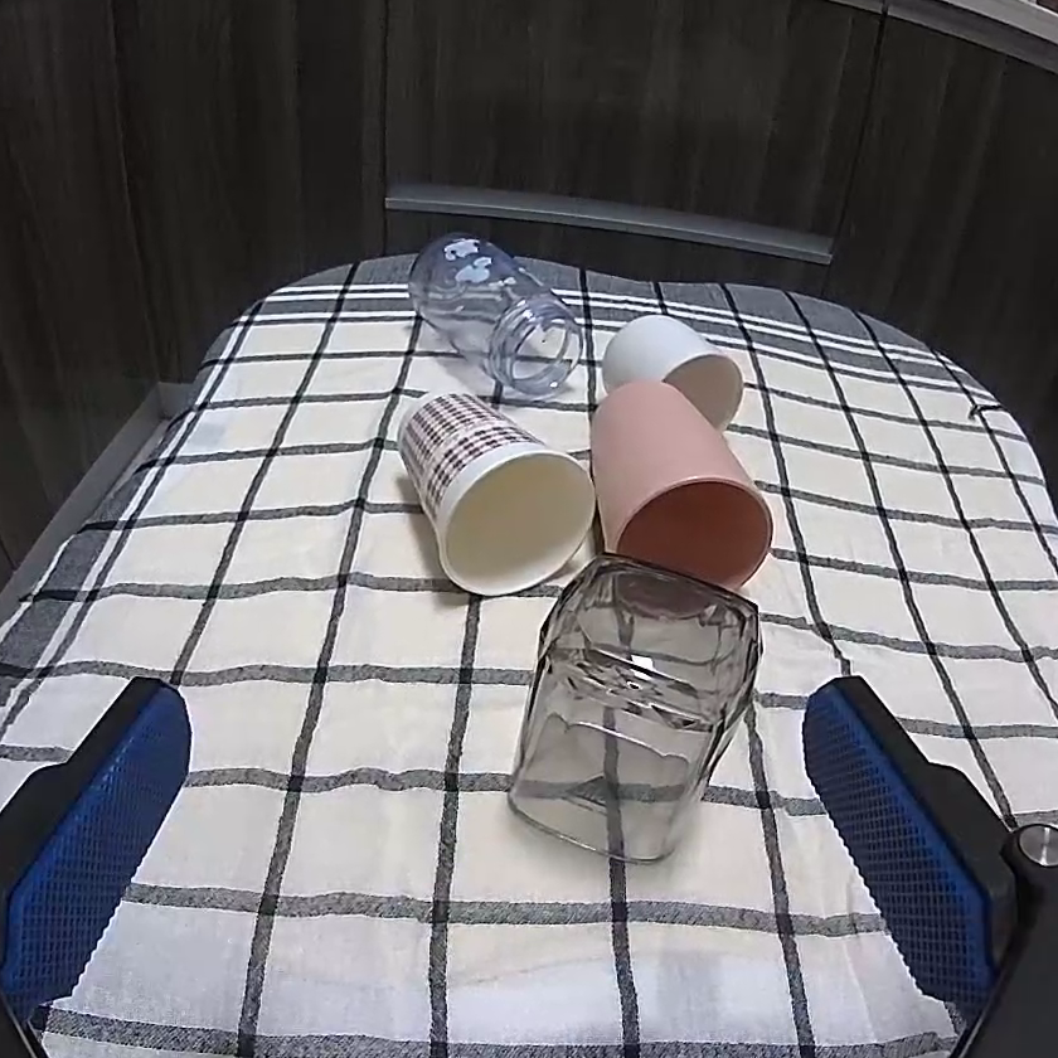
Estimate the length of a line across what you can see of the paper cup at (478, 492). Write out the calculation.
True span ≈ 6.6 cm
Opposite edges: (426, 512), (572, 457)
Span in the image = √((572 − 426)² + (512 − 457)²) = 156 px
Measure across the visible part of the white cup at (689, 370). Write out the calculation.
True span ≈ 8.1 cm
Opposite edges: (608, 346), (744, 387)
Span in the image = √((744 − 608)² + (387 − 346)²) = 142 px
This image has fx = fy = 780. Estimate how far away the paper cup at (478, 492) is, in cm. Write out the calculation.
Distance = focal length × true span / span in the image = 780 × 6.6 / 156 = 33.0 cm
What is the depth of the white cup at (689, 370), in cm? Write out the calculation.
Distance = focal length × true span / span in the image = 780 × 8.1 / 142 = 44.5 cm
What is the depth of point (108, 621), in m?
0.31
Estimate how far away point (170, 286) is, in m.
1.05
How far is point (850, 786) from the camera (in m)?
0.09
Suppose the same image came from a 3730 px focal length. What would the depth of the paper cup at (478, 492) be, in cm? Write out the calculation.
Distance = focal length × true span / span in the image = 3730 × 6.6 / 156 = 157.8 cm
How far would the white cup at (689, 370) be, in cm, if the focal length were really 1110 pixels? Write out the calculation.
Distance = focal length × true span / span in the image = 1110 × 8.1 / 142 = 63.3 cm
